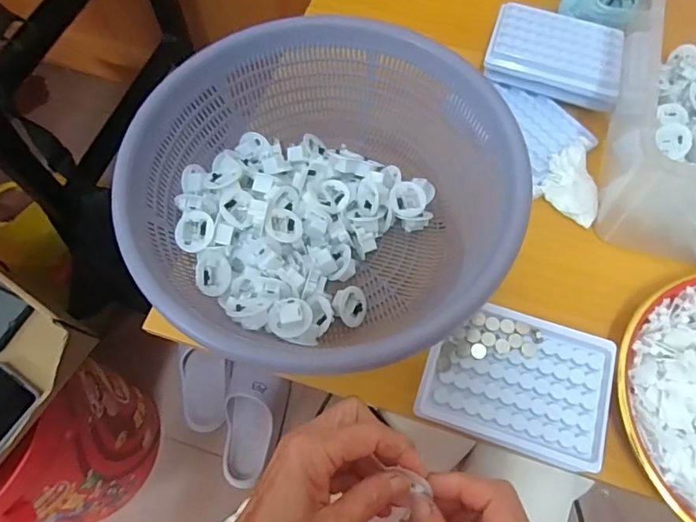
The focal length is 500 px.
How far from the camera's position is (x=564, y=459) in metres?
0.352

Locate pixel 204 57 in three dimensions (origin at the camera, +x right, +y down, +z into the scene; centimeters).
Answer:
(-11.3, -16.0, 39.6)

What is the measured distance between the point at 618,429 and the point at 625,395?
0.025 m

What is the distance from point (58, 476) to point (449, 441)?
0.468 meters

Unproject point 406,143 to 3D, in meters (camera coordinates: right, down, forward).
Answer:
(0.055, -0.110, 0.467)

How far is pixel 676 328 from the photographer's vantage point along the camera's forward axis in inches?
15.37

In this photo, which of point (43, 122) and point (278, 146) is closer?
point (278, 146)

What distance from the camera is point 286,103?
1.518 ft

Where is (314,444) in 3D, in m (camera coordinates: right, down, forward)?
(-0.017, 0.095, 0.261)

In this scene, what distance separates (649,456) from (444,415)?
0.148 m

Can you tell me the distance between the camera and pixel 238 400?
831mm

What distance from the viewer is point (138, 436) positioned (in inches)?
29.93

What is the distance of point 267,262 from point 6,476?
1.197ft

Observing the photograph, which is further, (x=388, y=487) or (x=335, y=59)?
(x=335, y=59)

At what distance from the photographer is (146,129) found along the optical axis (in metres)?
0.376

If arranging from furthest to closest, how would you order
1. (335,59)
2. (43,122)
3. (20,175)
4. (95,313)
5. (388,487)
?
(43,122), (95,313), (20,175), (335,59), (388,487)

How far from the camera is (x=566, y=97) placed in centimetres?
49.3

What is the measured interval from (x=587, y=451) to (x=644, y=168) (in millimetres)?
248

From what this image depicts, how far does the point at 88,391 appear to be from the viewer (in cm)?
65.2

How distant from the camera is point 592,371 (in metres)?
0.373

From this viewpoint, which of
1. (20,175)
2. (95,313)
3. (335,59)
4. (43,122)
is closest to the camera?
(335,59)

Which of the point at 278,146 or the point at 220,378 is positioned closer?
the point at 278,146

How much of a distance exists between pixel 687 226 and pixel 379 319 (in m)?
0.280
